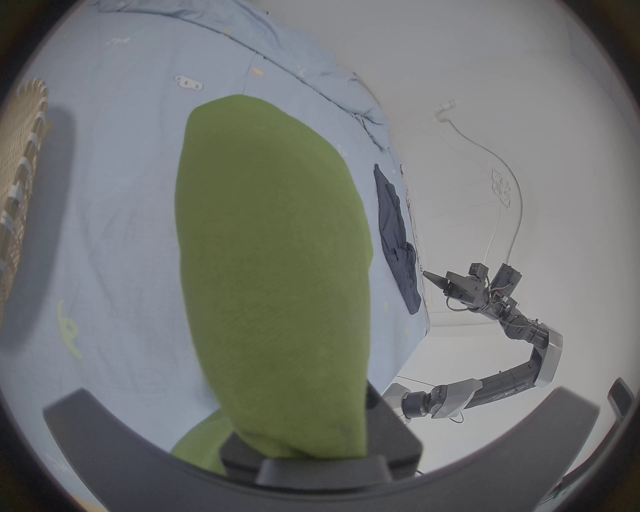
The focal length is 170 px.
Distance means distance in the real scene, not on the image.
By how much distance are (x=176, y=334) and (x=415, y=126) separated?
1.535 metres

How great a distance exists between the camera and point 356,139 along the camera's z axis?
0.559 m

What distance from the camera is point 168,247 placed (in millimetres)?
141

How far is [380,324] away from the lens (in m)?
0.435

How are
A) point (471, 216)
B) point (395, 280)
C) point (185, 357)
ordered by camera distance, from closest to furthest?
point (185, 357), point (395, 280), point (471, 216)

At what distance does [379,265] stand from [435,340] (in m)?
0.665

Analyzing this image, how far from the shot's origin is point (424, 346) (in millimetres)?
756

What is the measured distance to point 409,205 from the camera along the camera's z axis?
95.0cm

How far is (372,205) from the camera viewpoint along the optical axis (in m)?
0.533

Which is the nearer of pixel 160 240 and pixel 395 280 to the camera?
pixel 160 240

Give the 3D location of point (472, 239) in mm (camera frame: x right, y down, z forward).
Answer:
(802, -89, 719)

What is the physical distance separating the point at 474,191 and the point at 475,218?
0.157 m

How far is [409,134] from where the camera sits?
989 mm

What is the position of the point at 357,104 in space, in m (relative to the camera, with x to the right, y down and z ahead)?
(0.153, -0.621, 0.554)

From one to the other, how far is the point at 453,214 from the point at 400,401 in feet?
3.031

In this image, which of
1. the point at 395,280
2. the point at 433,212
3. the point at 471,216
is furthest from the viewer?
the point at 433,212

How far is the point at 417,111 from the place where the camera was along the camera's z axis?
940 mm

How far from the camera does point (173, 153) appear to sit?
14.7cm

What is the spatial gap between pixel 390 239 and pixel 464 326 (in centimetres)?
67.8

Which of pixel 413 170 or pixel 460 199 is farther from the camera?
pixel 413 170

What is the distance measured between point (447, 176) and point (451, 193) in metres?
0.117

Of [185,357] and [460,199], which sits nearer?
[185,357]

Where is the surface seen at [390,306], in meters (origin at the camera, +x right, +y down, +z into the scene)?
(0.219, 0.157, 0.502)
